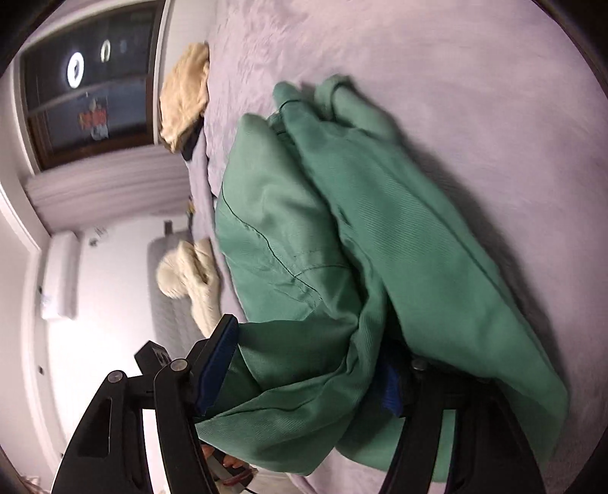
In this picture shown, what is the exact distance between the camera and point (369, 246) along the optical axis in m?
0.087

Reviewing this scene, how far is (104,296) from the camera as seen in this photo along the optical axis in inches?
52.25

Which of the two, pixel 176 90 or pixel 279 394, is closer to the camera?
pixel 279 394

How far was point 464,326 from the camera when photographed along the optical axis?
0.061m

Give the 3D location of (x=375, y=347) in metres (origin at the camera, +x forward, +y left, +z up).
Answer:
(0.088, -0.032, -0.038)

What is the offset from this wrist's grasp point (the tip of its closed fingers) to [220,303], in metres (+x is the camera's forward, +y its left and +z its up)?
(0.507, 0.228, -0.101)

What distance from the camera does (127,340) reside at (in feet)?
4.000

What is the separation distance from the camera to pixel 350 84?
0.333ft

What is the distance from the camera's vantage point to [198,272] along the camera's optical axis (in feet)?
2.064

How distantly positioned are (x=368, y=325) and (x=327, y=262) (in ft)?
0.109

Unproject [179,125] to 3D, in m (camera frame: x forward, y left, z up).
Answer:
(0.750, 0.493, 0.539)

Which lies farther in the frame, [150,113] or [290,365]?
[150,113]

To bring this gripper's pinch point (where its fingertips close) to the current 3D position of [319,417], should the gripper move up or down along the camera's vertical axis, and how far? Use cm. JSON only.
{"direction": "down", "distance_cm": 3.0}

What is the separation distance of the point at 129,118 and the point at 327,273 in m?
2.060

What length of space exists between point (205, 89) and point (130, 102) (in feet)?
3.821

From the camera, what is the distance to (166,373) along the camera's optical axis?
6.9 centimetres

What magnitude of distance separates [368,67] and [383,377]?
0.151 m

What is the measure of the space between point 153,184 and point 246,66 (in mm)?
1832

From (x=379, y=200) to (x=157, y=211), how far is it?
231.3 cm

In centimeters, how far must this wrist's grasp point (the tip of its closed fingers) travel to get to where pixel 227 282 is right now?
49.4

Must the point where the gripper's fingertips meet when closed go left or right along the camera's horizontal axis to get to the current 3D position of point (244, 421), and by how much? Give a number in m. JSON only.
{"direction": "left", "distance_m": 0.024}

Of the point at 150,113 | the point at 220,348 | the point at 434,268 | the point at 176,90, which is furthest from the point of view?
the point at 150,113

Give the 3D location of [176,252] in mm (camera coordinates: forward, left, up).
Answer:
(1497, 880, 27)

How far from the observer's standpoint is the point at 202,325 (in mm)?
755

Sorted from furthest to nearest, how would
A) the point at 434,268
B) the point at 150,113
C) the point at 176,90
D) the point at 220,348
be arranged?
the point at 150,113
the point at 176,90
the point at 220,348
the point at 434,268

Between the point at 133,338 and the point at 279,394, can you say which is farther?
the point at 133,338

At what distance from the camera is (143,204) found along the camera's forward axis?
1739 millimetres
